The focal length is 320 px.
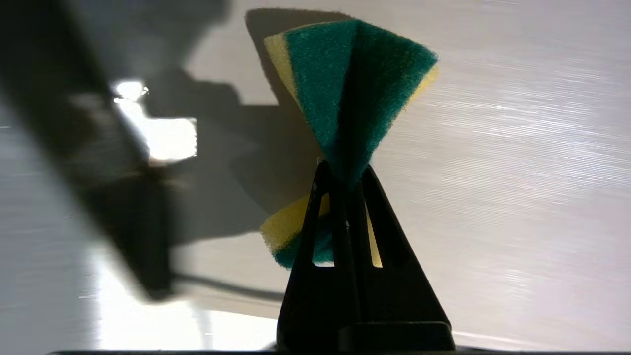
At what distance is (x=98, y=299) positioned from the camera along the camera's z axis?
0.214 metres

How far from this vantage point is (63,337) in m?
0.214

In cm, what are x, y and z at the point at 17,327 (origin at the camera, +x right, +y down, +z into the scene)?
(-18.8, 9.1, 19.9)

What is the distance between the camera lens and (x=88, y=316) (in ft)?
0.707

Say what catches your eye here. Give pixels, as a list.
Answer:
- green-and-yellow sponge (345,88)
- pale cutting board (518,173)

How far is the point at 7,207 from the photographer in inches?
6.93

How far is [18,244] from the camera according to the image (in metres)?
0.183

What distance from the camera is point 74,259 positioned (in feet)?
0.654

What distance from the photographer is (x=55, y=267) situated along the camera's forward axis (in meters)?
0.196

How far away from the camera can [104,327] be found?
0.733 ft
